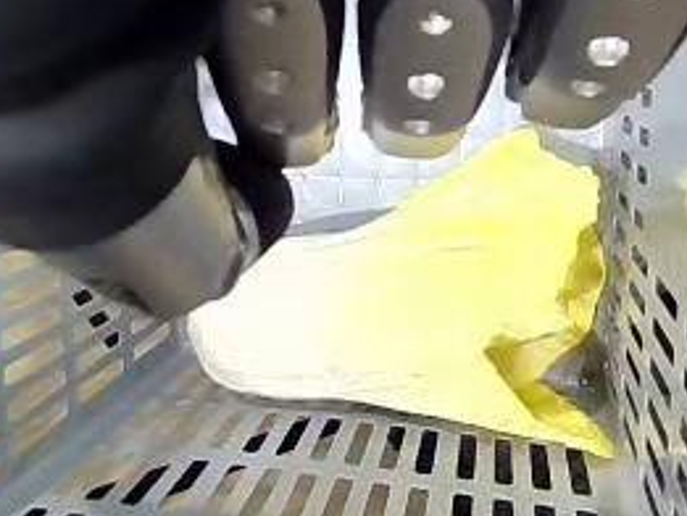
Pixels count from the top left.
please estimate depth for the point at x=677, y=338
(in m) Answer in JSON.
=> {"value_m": 0.249}
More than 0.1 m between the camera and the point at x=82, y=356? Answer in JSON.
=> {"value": true}
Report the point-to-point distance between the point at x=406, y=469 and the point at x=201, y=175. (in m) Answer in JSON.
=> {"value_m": 0.259}
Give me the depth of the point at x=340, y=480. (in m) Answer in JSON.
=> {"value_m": 0.318}
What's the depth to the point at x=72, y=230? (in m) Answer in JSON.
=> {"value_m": 0.077}
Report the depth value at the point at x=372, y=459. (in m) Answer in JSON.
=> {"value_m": 0.328}
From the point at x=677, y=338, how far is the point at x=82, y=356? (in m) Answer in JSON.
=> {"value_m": 0.238}
